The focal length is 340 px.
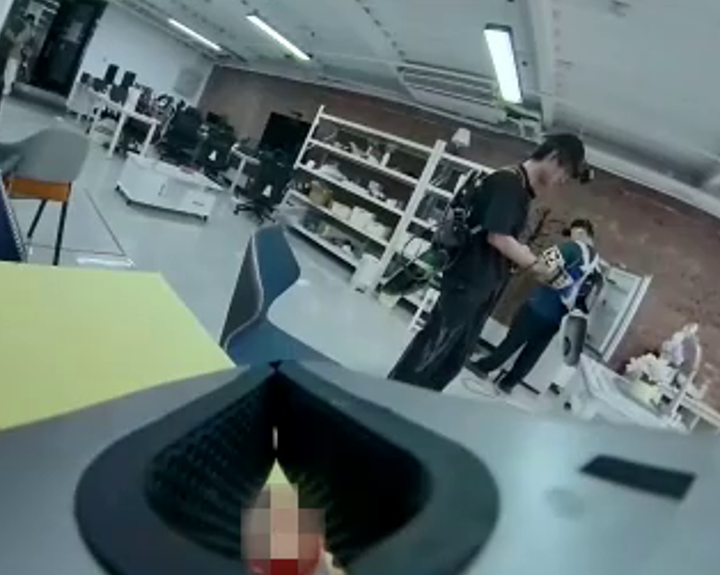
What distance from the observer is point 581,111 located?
10.943ft

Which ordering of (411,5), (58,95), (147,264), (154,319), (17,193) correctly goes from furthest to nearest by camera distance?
(58,95) > (411,5) > (147,264) > (17,193) > (154,319)

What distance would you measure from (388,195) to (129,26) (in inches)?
171.72

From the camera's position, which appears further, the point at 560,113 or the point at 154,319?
the point at 560,113

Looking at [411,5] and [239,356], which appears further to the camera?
[411,5]

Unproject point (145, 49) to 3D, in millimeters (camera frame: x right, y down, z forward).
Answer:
(-2835, -3200, 3329)

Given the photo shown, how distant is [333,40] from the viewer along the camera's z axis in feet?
12.812

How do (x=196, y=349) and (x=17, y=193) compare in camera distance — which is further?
(x=17, y=193)

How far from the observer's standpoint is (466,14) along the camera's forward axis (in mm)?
2534

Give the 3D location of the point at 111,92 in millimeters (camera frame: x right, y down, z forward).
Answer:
(-3221, -2478, 3252)

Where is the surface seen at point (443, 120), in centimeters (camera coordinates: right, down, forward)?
(118.3, -211.2, 425.4)

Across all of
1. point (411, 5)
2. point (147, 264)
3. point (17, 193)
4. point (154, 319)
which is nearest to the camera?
point (154, 319)

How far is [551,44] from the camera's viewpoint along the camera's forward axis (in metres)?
2.298

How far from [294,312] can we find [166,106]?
331.7cm

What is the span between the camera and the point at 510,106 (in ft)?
12.011

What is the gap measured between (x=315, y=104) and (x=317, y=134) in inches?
16.61

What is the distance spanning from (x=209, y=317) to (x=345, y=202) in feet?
9.932

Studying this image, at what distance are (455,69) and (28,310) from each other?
4548mm

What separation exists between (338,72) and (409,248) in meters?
2.593

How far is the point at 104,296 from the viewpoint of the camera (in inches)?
16.84

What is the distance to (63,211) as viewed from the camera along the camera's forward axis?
4.431 feet

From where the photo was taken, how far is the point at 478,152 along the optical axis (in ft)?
13.791

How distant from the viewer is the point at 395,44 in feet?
11.880
